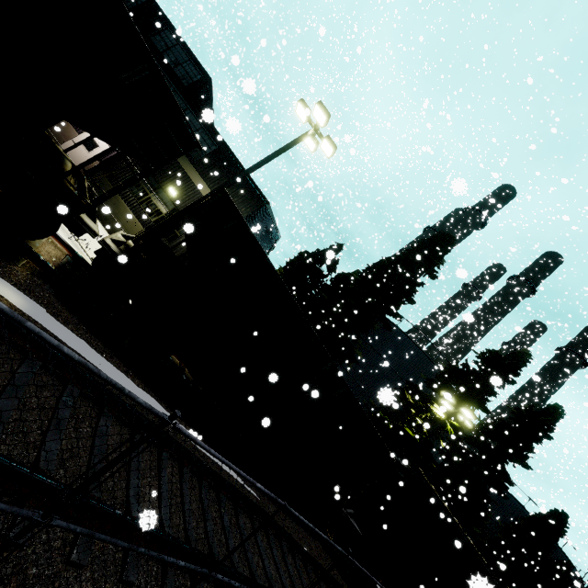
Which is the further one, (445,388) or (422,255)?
(422,255)

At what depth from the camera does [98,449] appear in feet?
14.5

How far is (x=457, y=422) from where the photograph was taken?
725 inches

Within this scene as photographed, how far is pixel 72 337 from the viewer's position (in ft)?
19.8

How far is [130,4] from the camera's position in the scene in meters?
19.1

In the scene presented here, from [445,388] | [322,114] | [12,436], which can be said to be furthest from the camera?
[445,388]

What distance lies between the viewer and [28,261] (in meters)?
6.19

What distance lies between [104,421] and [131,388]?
2.04 metres

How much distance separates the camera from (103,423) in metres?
4.86

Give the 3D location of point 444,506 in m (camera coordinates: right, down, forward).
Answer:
(6.38, 9.03, 12.48)

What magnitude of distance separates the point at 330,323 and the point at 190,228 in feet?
57.9

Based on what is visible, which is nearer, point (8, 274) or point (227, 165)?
point (8, 274)

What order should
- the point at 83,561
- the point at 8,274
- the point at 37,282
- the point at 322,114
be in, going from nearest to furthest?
the point at 83,561
the point at 8,274
the point at 37,282
the point at 322,114

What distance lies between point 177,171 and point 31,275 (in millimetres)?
11454

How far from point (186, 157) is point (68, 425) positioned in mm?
14955

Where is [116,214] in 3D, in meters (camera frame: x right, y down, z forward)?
(-9.07, -4.05, 15.00)

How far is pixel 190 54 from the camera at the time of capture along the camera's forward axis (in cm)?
1931

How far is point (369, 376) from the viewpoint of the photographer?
25.0 metres

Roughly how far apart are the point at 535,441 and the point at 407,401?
30.6ft

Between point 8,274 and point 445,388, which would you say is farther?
point 445,388

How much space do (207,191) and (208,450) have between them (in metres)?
15.5

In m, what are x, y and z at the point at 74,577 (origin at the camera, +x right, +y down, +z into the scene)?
(-2.29, 2.96, 3.07)

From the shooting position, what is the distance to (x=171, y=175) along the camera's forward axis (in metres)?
15.6
